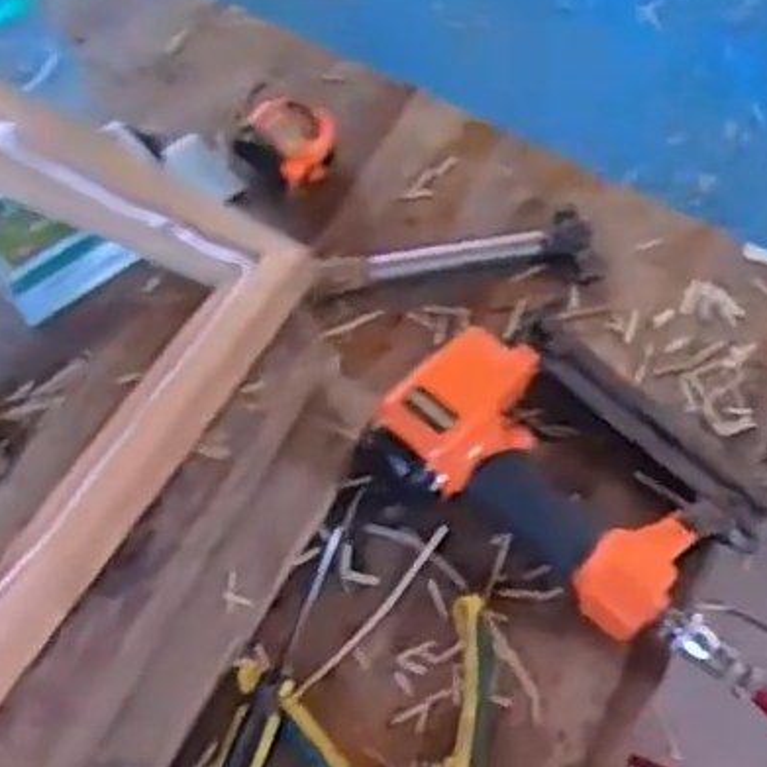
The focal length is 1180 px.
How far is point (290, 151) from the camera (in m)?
0.788
